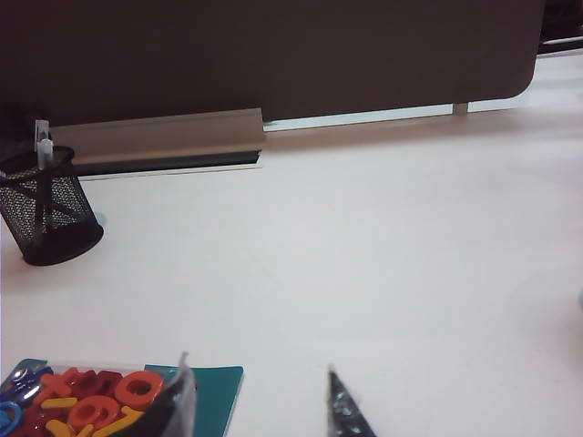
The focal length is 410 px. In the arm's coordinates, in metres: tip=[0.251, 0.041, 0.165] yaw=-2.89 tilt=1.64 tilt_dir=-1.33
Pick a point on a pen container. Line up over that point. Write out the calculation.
Pen container: pixel (50, 213)
Going straight down, the gripper lands: below the picture
Error right in the picture ≈ -0.256 m
Error up in the picture ≈ 0.302 m
Picture right, in the arm's axes = (cos(yaw), sin(yaw)) = (cos(-2.89), sin(-2.89)) = (-0.969, -0.249)
Picture up, in the arm's axes = (-sin(yaw), cos(yaw)) = (0.249, -0.969)
Move = error right × picture right + error up × picture up = -0.256 × (-0.969, -0.249) + 0.302 × (0.249, -0.969) = (0.323, -0.229) m
Goal = tip + move = (0.251, 0.041) + (0.323, -0.229) = (0.574, -0.188) m
Distance to move = √(0.323² + (-0.229)²) = 0.396 m
Lined up before moving (within 0.02 m)? 0.396 ≥ 0.02, so no
